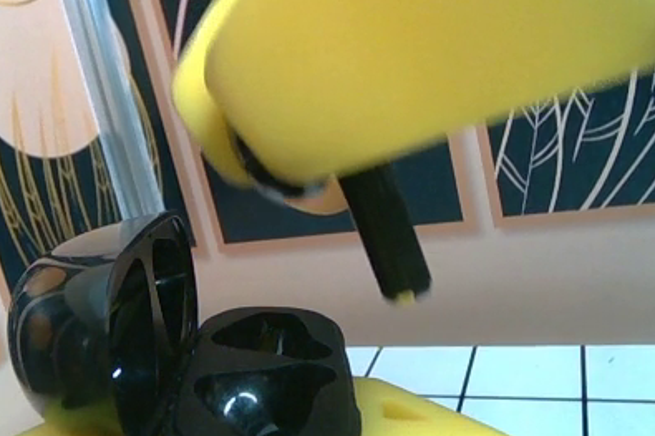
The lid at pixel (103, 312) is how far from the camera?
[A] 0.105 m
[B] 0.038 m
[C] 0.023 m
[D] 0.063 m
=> D
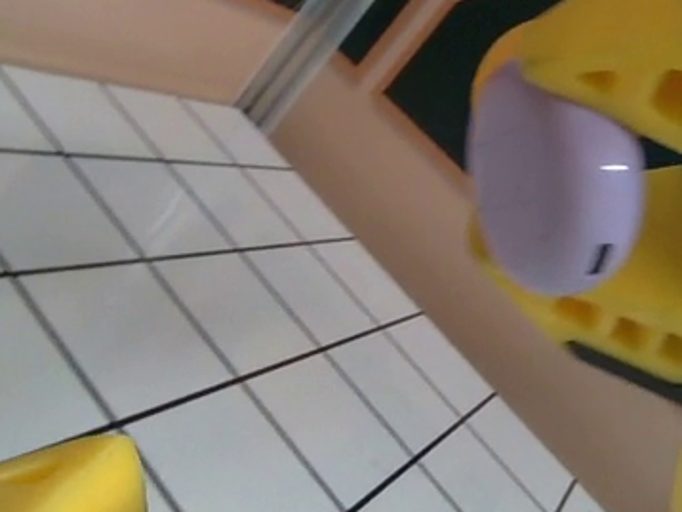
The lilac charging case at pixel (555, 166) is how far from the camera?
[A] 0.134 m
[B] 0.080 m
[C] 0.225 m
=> A
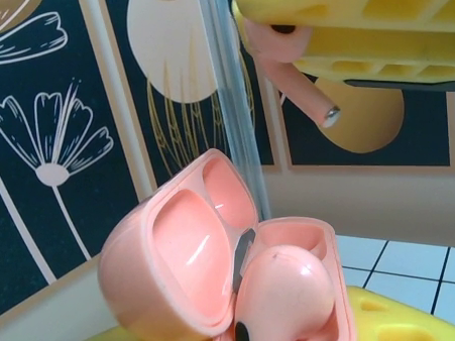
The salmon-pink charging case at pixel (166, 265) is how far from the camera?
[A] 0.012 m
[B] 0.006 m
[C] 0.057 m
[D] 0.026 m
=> C
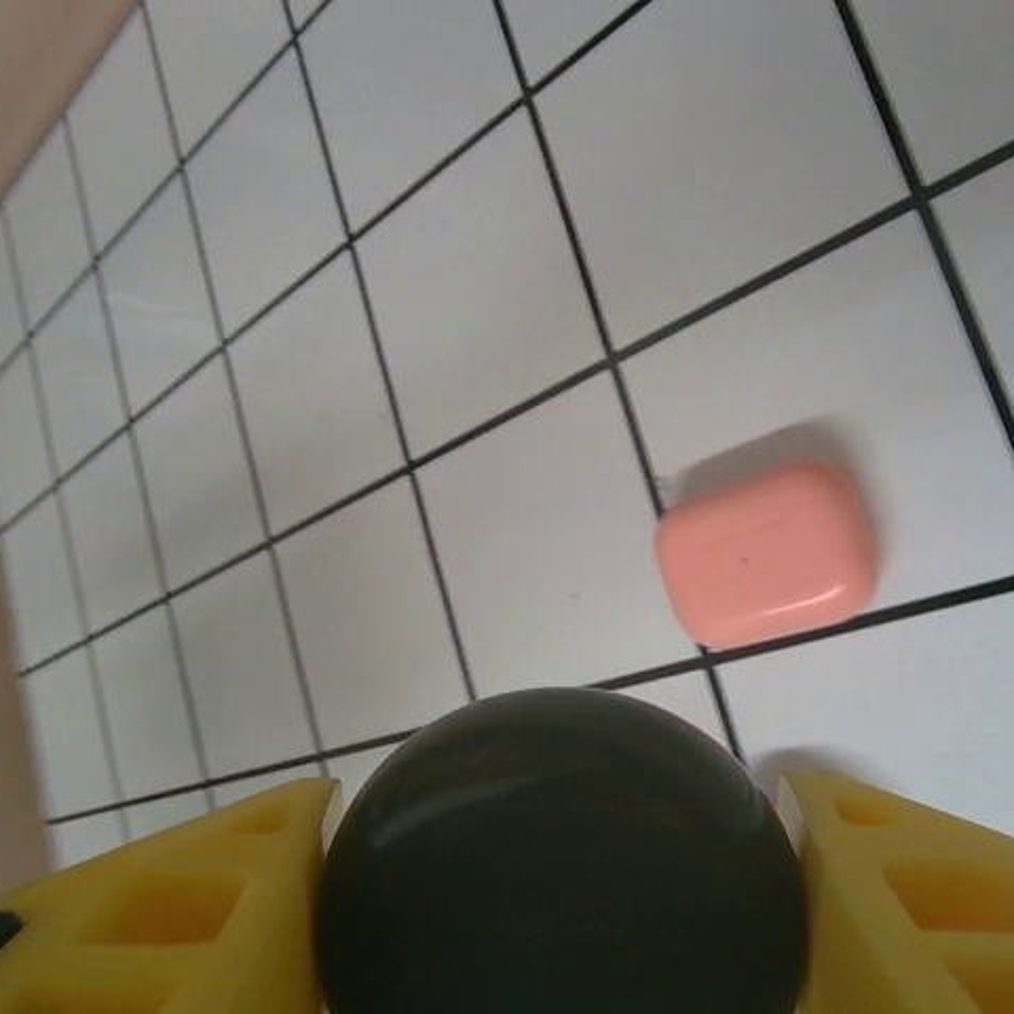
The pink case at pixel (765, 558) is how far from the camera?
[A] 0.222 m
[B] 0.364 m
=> A
